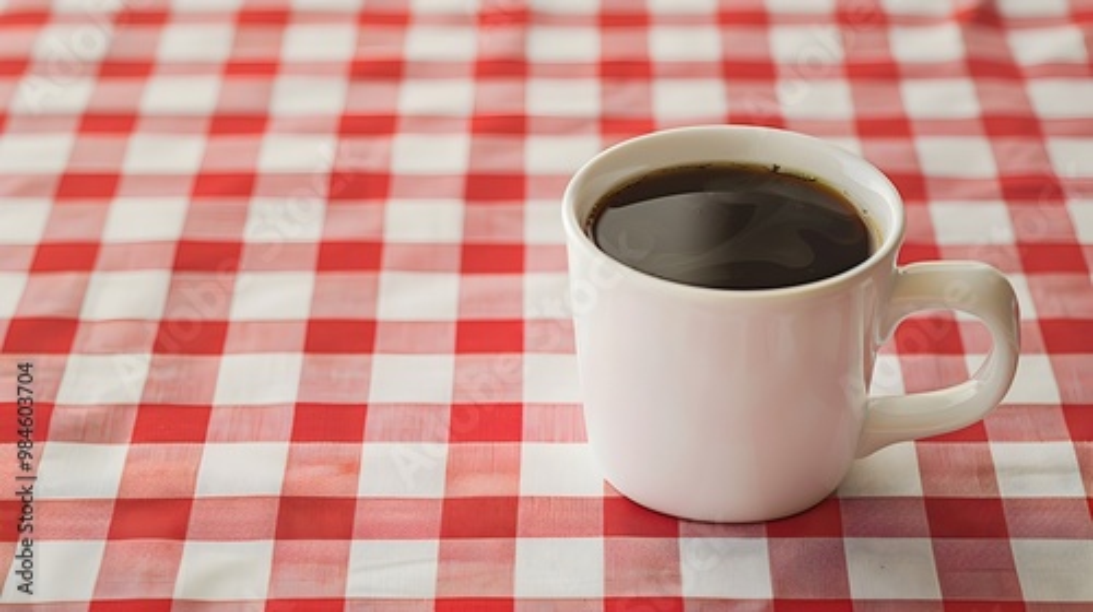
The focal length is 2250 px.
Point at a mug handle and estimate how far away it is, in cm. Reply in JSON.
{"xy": [967, 394], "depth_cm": 57.5}
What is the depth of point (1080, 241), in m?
0.687
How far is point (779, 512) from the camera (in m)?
0.582
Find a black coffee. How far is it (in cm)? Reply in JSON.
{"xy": [731, 226], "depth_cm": 56.1}
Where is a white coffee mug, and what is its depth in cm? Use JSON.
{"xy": [759, 348], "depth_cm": 53.9}
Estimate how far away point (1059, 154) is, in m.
0.731
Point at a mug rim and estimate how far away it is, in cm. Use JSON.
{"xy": [715, 291], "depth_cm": 52.9}
